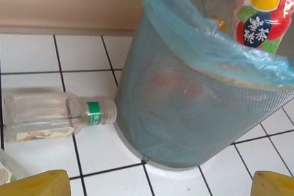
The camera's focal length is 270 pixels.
Which is nearer the gripper, the plastic bottles @ (55, 116) or the bin @ (165, 96)?
Answer:
Of the bin @ (165, 96) and the plastic bottles @ (55, 116), the manipulator's fingertips sit nearer to the bin.
you need to point at the labelled bottle @ (267, 7) - up or down in your camera picture?
Answer:
In the camera picture, the jaws need to travel toward the labelled bottle @ (267, 7) by going up.
How much approach distance remains between the fingertips and the labelled bottle @ (267, 7) (meters)?
Answer:
Along the gripper's pointing direction, the labelled bottle @ (267, 7) lies ahead of the fingertips by 0.214 m.
sideways offset the labelled bottle @ (267, 7) vs gripper
(Unit: meters)
Answer:
The lateral shift required before the jaws line up with the labelled bottle @ (267, 7) is 0.110 m to the right.
